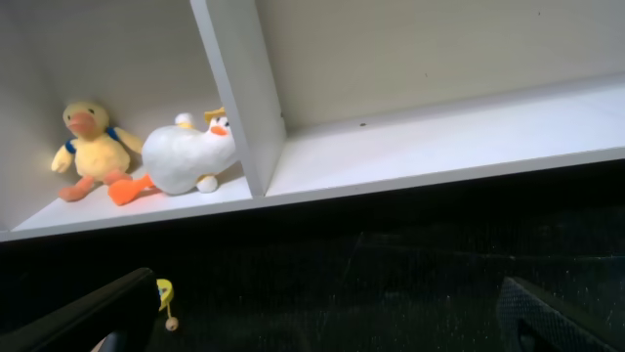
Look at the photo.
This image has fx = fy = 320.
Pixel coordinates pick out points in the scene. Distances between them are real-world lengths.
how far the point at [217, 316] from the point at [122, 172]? 0.253 metres
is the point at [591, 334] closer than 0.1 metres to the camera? yes
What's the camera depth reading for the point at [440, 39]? 0.435 metres
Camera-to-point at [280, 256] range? 0.374 metres
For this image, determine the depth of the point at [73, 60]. 0.435 metres
